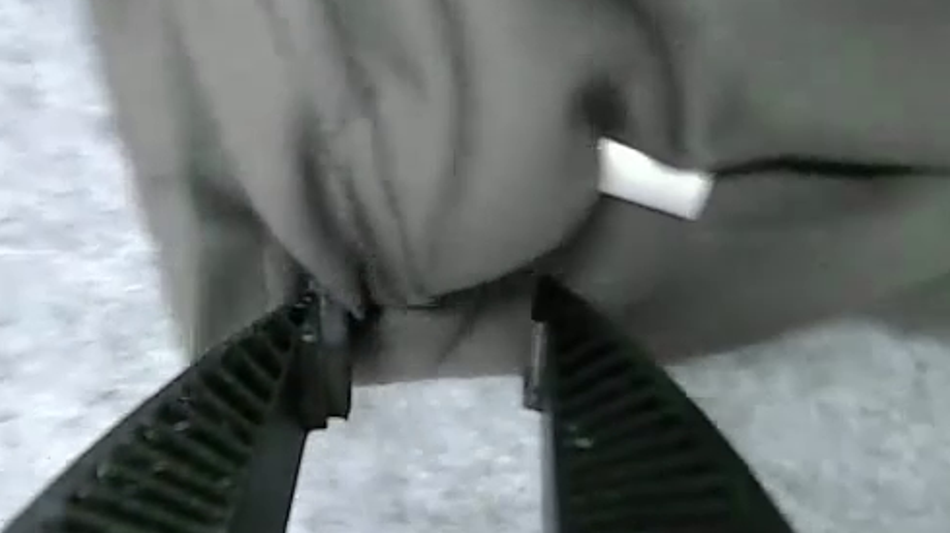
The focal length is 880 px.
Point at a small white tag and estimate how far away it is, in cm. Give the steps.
Pixel: (633, 179)
Opposite edges: (600, 165), (707, 200)
Size in pixels = √((707 − 600)² + (200 − 165)²) = 113 px
Physical size ≈ 1.5 cm
Distance from the camera = focal length × physical size / size in pixels = 880 × 1.5 / 113 = 11.7 cm
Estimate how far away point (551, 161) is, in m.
0.12
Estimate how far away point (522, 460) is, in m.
0.14
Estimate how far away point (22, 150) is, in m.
0.13
